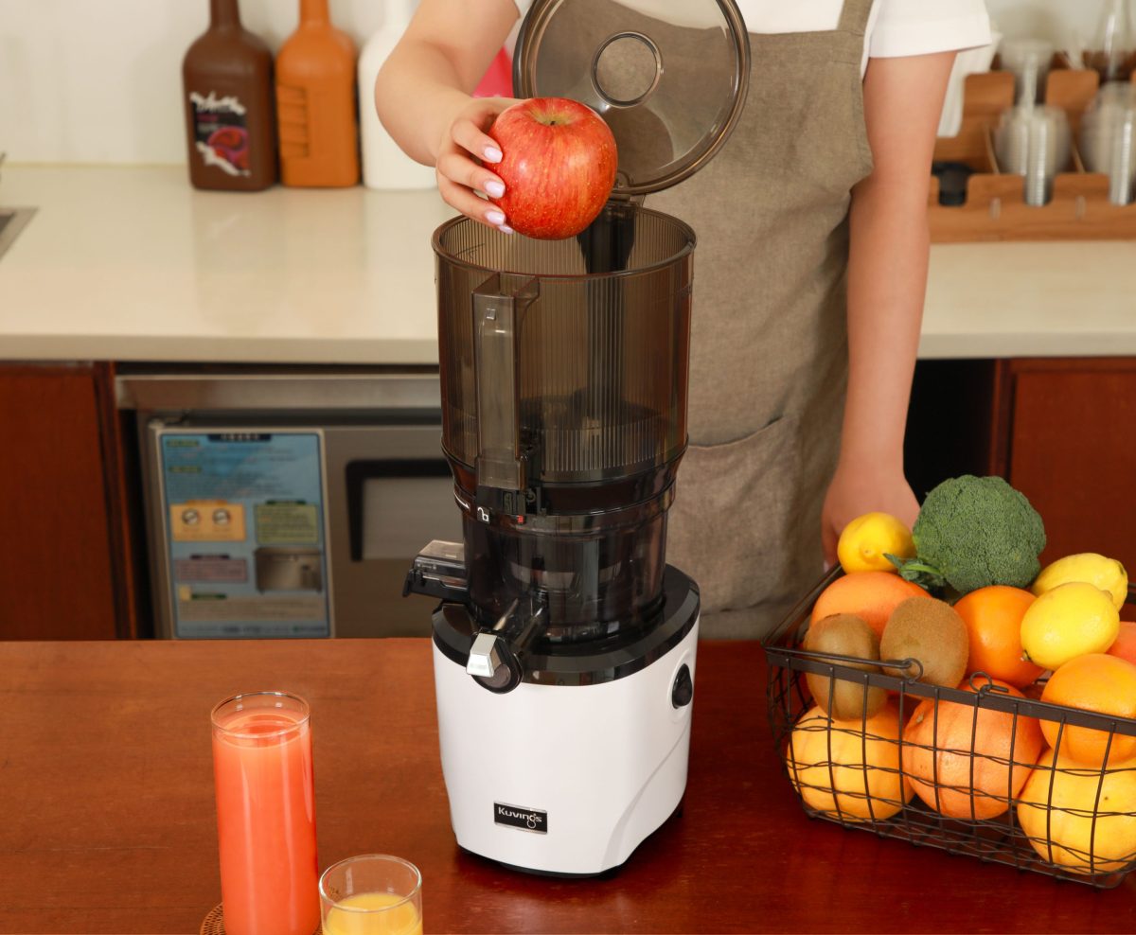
Length of the kiwi at 835,685 in m?
0.07 m
How long would the lemon at 1069,624 be if I held it up to a ruler in m?
0.06 m
Looking at this photo, what's the depth of the red apple in m?
1.34 m
Tell me how wide the kiwi at 835,685 is. Use m.
0.05 m
Next, the distance between the orange at 969,755 and the lemon at 1069,624. Use m.
0.11 m
What depth does the camera see the broccoli at in m?
1.40 m
distance camera the lemon at 1069,624
Use m.
1.33 m
